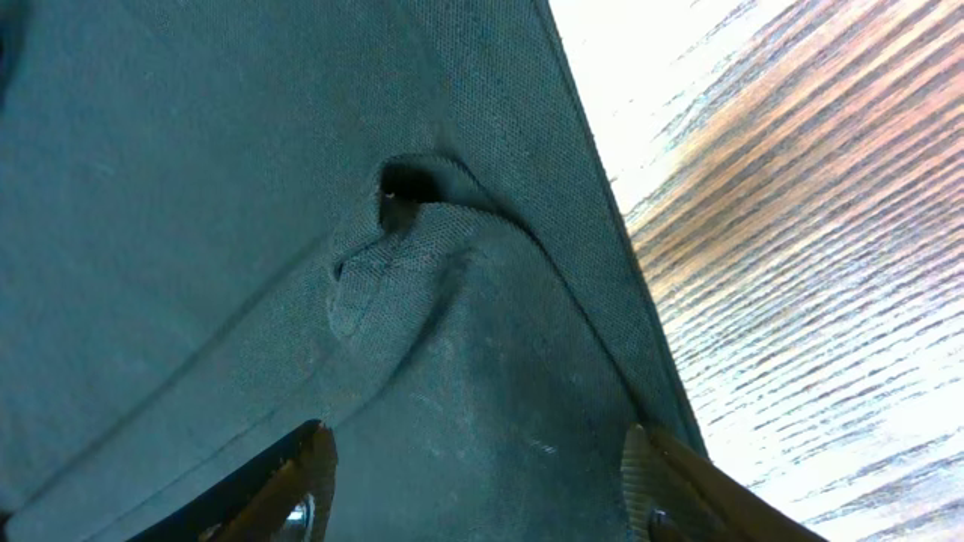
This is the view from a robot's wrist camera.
Operator: how much left or right till im lined up with the grey garment at [268, 277]
No need to be exact. Answer in a sentence.
Robot: Measured sideways from the fingers, the position of the grey garment at [268, 277] is 8cm to the left.
Operator: How far ahead, along the approach direction, is the grey garment at [268, 277] from the gripper fingers? No need to be exact. Answer in a sentence.
Robot: The fingertips would come level with the grey garment at [268, 277] after a forward move of 9cm.
